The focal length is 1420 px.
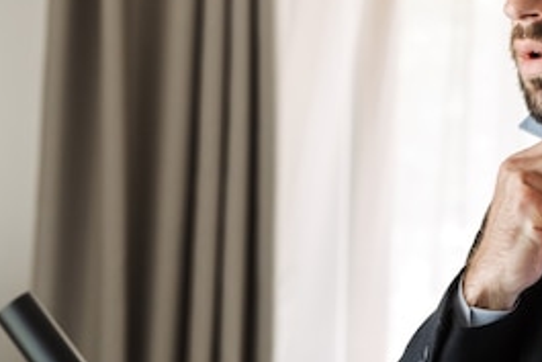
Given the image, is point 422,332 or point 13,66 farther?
point 13,66

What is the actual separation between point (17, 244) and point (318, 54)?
0.75 m

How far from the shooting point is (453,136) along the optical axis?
3036 millimetres

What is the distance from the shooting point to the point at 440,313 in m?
1.35

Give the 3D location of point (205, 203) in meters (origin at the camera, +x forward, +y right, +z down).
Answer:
(2.88, -0.13, 0.05)

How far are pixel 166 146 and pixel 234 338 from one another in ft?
1.34

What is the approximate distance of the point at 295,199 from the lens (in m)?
3.05

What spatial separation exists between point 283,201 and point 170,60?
15.3 inches

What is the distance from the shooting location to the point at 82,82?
2.93 metres

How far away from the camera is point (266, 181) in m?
2.87

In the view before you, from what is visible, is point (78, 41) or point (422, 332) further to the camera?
point (78, 41)

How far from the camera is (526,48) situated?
4.21 feet

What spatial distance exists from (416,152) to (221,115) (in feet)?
1.47

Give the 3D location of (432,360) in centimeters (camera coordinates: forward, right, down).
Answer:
(135, 15, 17)

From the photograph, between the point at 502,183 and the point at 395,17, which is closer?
the point at 502,183

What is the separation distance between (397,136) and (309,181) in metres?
0.21

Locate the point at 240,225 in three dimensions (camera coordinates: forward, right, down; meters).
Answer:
(2.87, -0.06, 0.09)

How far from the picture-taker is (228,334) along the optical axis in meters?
2.88

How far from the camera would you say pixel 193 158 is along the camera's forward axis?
9.62 feet

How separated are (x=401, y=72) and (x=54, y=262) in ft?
2.72

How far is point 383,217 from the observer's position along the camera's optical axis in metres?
3.05
